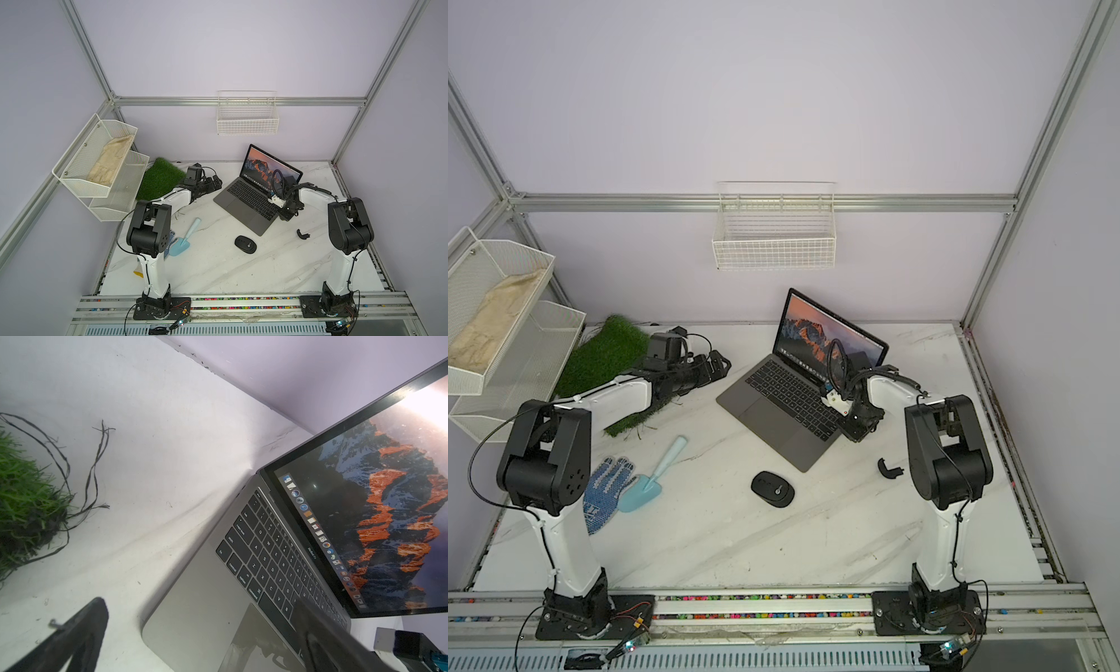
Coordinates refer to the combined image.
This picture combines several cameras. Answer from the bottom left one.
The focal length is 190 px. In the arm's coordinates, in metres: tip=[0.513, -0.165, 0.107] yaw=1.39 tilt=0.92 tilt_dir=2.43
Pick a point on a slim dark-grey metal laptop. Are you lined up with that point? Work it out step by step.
Slim dark-grey metal laptop: at (200, 612)
Going straight down, the gripper lands at: (149, 588)
Gap right in the picture ~ 0.050 m
Gap up in the picture ~ -0.022 m
Picture right, in the arm's axes = (cos(yaw), sin(yaw)) = (cos(1.39), sin(1.39)) = (0.180, 0.984)
Picture up, in the arm's axes = (-sin(yaw), cos(yaw)) = (-0.984, 0.180)
Move = gap right * picture right + gap up * picture up = 0.050 * (0.180, 0.984) + (-0.022) * (-0.984, 0.180) = (0.031, 0.045) m
New position = tip + move = (0.513, -0.165) + (0.031, 0.045) = (0.544, -0.120) m
Length of the move = sqrt(0.031**2 + 0.045**2) = 0.055 m
Lined up (within 0.02 m)? 0.055 >= 0.02, so no
